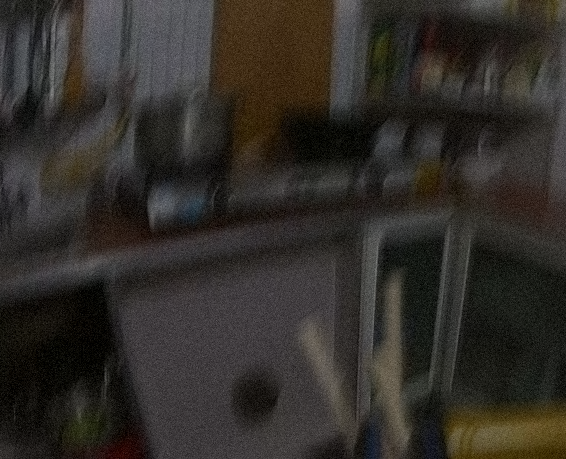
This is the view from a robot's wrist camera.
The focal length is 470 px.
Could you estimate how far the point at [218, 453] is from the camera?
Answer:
111.5 cm
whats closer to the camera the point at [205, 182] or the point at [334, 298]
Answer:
The point at [205, 182]
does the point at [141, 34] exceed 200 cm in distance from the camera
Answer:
No
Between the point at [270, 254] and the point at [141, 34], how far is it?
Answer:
79.7 cm
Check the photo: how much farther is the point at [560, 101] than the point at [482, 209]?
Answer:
29.4 cm
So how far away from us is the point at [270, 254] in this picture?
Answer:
107.1 cm
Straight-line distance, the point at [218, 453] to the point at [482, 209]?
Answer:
94.7 cm
